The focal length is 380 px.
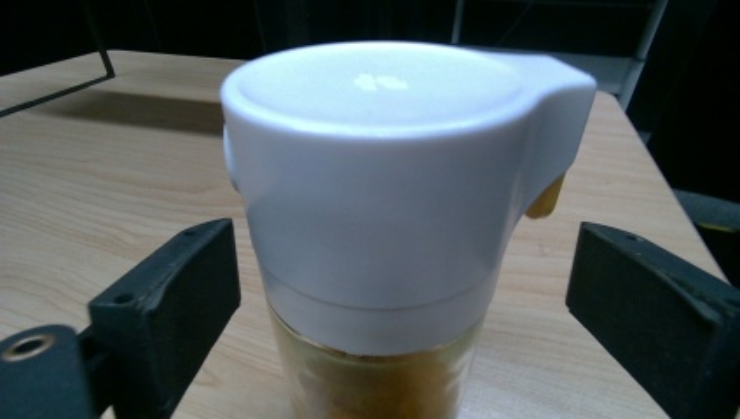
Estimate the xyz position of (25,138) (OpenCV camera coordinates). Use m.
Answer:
(-0.405, -0.083, 0.444)

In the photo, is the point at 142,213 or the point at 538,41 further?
the point at 538,41

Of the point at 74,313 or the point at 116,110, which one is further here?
the point at 116,110

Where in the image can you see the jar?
(384, 191)

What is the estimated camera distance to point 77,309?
0.786ft

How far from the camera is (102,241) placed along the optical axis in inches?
11.54

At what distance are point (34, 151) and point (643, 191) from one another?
634 mm

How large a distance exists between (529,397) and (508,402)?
0.039ft

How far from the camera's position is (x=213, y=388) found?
0.195 metres

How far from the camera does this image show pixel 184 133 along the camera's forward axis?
453 mm

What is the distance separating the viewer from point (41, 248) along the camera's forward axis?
0.941 ft

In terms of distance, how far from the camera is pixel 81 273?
10.46 inches

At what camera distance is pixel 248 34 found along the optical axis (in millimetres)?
1477

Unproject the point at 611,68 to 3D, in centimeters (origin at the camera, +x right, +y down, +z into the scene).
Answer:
(90.5, -52.4, 140.7)

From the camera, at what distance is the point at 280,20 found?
1.519 m

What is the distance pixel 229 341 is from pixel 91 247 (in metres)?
0.157

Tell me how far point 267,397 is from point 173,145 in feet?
1.090

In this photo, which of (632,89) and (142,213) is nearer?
(142,213)
